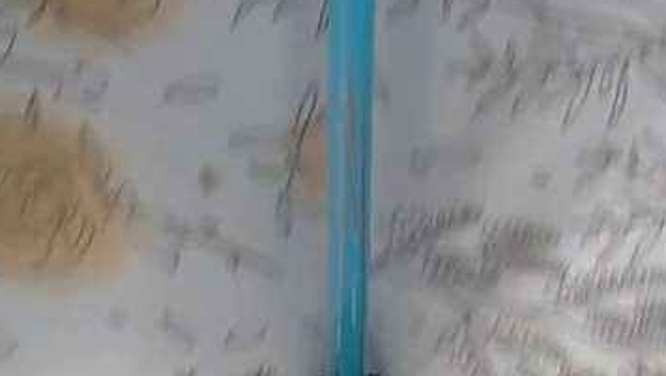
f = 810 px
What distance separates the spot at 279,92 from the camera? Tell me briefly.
In camera coordinates, the spot at 279,92 has a depth of 13.7 cm.

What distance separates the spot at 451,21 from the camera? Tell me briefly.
In camera coordinates, the spot at 451,21 has a depth of 13.5 cm.

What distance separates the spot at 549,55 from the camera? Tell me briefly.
In camera coordinates, the spot at 549,55 has a depth of 13.7 cm.

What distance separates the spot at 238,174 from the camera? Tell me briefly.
In camera coordinates, the spot at 238,174 has a depth of 14.0 cm.

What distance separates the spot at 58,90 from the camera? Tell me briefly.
In camera coordinates, the spot at 58,90 has a depth of 13.5 cm.

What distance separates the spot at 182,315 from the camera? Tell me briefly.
In camera coordinates, the spot at 182,315 has a depth of 14.6 cm.

